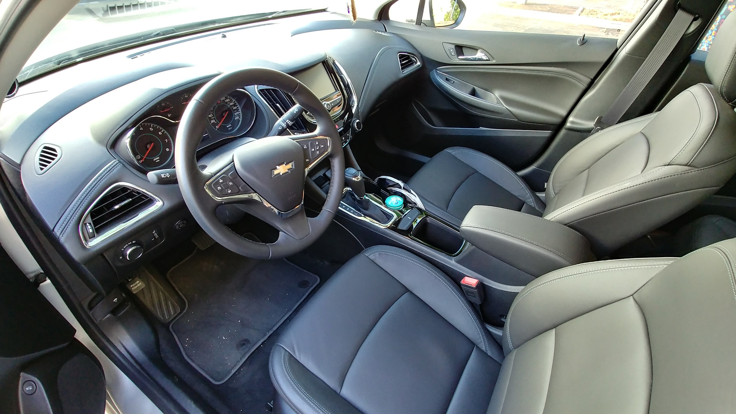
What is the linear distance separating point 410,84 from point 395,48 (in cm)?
21

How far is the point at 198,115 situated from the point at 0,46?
1.10 ft

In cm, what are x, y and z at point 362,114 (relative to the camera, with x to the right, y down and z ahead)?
(-2, -43, 184)

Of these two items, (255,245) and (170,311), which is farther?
(170,311)

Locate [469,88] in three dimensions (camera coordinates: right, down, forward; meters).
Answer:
(0.54, -0.63, 2.12)

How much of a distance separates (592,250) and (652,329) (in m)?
0.60

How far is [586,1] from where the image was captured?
75.0 inches

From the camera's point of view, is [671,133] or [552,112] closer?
[671,133]

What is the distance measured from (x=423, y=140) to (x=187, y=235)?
4.58 feet

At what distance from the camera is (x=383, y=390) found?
978mm

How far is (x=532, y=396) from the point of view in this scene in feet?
2.53

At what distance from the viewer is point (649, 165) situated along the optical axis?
1.06 m

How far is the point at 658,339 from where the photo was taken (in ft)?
1.97

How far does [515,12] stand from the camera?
2080 mm

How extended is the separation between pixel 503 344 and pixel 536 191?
4.27 ft

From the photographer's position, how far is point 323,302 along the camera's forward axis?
1.15 m

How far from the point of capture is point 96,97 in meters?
1.13

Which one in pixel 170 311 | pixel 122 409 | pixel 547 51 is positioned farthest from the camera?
pixel 547 51

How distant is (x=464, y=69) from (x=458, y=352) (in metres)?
1.53

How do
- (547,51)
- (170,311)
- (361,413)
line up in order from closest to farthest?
(361,413) < (170,311) < (547,51)

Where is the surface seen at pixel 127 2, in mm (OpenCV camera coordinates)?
(-913, -776, 1512)

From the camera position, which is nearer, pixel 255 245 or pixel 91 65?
pixel 255 245

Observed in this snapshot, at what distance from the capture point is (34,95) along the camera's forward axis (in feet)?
3.66
